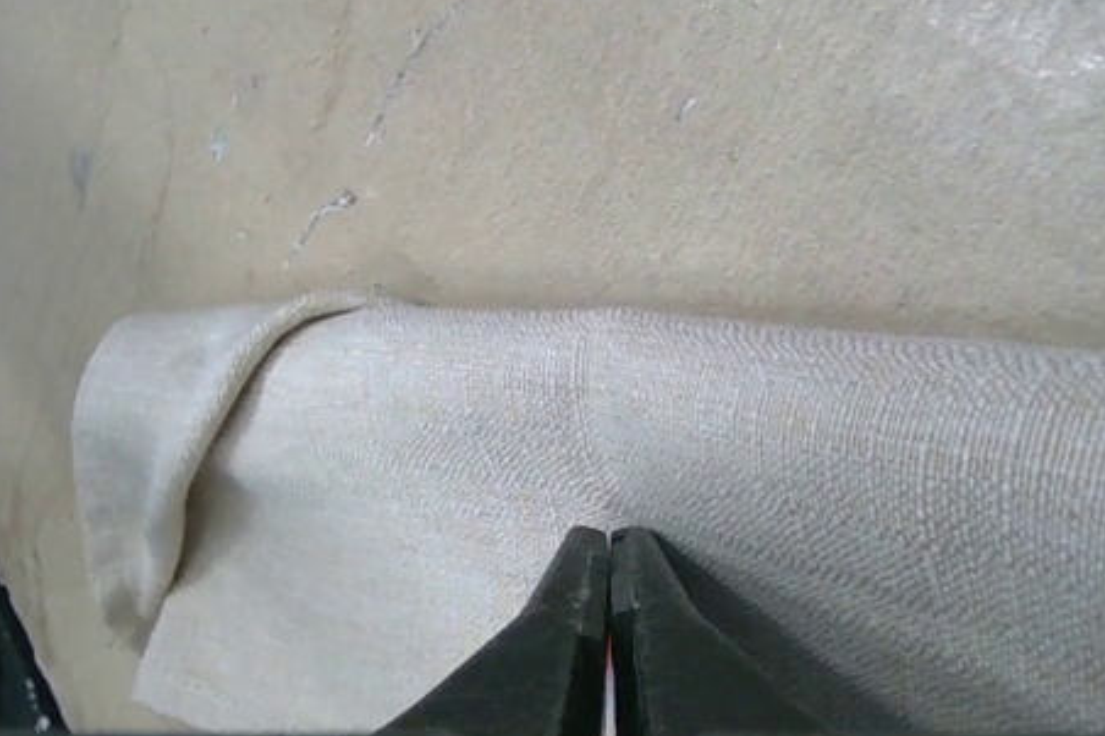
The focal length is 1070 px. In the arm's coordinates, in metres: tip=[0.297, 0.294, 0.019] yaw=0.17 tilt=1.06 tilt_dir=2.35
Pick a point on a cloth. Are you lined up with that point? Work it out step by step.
Cloth: at (1071, 541)
Going straight down, the gripper lands at: (653, 537)
Gap right in the image: about 0.064 m
Gap up in the image: about 0.009 m
Image right, in the arm's axes = (cos(yaw), sin(yaw)) = (cos(0.17), sin(0.17)) = (0.986, 0.169)
Image up, in the arm's axes = (-sin(yaw), cos(yaw)) = (-0.169, 0.986)
Move = gap right * image right + gap up * image up = 0.064 * (0.986, 0.169) + 0.009 * (-0.169, 0.986) = (0.062, 0.020) m
Target = tip + move = (0.297, 0.294) + (0.062, 0.020) = (0.359, 0.314) m
Distance to move = sqrt(0.062^2 + 0.020^2) = 0.065 m
Lined up (within 0.02 m)? 0.065 >= 0.02, so no
